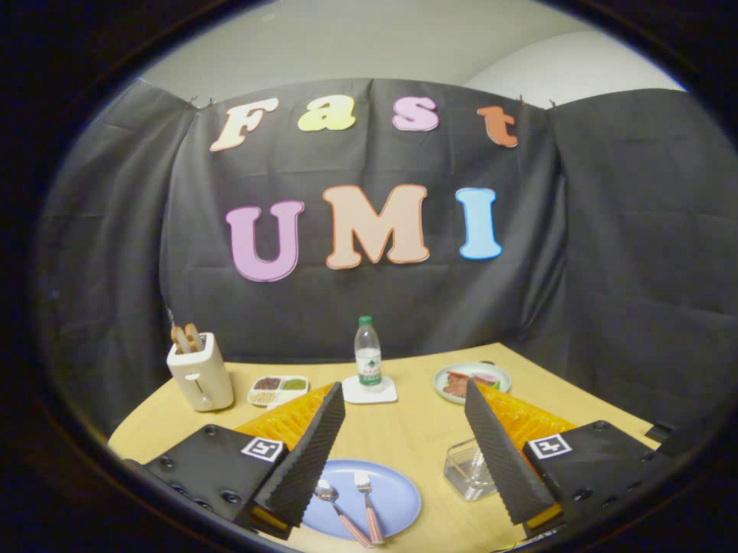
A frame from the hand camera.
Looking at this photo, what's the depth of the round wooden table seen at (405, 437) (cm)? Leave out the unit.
38.6
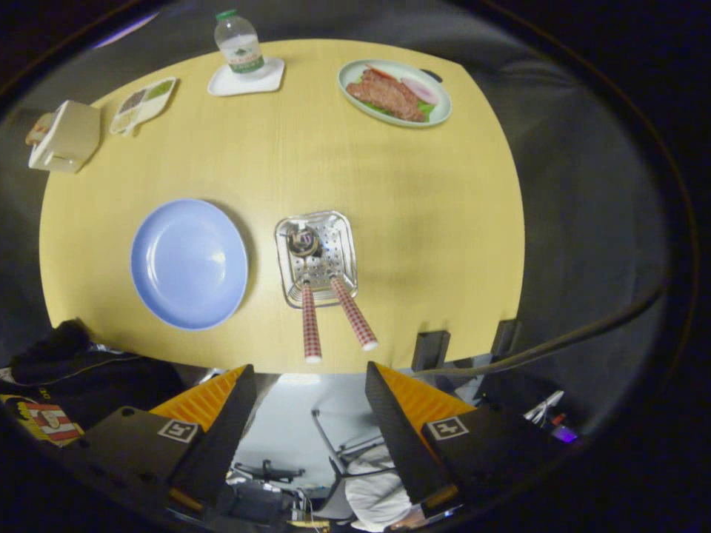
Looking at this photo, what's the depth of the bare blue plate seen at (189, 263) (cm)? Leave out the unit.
29.7
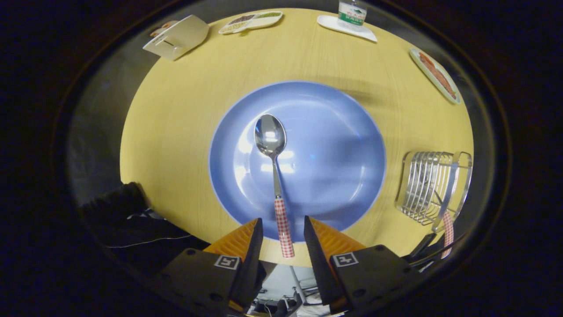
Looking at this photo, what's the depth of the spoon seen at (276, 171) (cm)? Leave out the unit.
18.2
